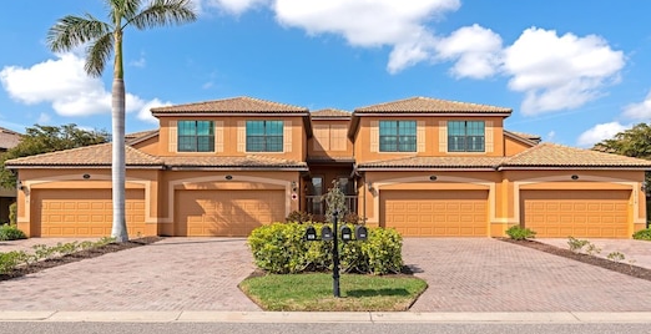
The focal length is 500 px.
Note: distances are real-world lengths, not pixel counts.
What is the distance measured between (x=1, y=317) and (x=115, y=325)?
1961 millimetres

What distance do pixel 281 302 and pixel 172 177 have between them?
16304 mm

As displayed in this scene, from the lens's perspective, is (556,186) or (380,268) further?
(556,186)

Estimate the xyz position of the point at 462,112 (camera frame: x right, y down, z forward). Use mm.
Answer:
(6643, -2642, 24681)

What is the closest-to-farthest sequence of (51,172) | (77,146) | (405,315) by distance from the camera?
(405,315) < (51,172) < (77,146)

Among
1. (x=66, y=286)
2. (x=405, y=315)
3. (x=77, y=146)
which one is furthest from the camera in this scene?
(x=77, y=146)

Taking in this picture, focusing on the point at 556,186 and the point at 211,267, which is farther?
the point at 556,186

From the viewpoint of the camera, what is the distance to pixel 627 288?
33.1 ft

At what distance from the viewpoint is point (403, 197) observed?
23498 mm

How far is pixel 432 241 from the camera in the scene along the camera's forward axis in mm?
21048

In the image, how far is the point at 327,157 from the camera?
95.4 feet

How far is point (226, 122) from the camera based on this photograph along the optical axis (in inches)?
968

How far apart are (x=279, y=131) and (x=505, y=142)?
11379mm

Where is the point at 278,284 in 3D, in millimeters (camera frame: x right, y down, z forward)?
(-919, 2309, 9819)

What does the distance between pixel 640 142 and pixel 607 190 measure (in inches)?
304

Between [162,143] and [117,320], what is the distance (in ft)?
59.5

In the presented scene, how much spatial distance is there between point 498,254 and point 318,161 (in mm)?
13874

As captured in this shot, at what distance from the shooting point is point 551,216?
22.8m

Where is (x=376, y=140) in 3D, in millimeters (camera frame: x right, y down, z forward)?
(2500, -1331, 25049)

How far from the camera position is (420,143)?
2491 cm

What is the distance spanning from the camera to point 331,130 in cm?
2954

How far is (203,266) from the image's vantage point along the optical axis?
518 inches

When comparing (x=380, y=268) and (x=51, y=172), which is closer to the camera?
(x=380, y=268)
